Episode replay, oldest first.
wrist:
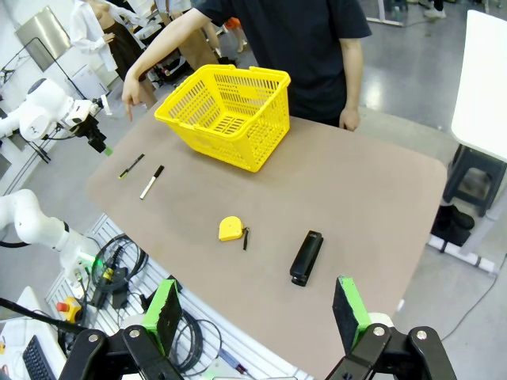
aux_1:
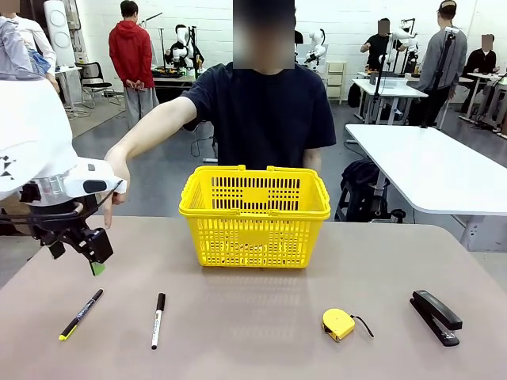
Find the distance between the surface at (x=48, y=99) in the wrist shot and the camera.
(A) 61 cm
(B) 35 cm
(A)
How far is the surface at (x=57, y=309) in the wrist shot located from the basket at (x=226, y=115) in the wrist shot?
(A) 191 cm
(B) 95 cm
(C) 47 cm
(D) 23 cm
(B)
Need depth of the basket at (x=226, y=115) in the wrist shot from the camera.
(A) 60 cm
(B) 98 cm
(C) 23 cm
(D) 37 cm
(B)
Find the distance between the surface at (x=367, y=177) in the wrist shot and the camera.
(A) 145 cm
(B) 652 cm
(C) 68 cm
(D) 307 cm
(C)
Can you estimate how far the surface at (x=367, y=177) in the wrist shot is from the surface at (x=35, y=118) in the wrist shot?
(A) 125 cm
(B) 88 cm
(B)
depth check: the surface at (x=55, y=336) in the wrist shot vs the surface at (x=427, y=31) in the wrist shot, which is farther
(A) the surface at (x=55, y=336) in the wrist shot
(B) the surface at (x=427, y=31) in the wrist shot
(B)
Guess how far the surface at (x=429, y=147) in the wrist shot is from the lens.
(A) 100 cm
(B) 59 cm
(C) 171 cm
(C)
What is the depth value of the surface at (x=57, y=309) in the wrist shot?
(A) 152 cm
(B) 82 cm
(B)
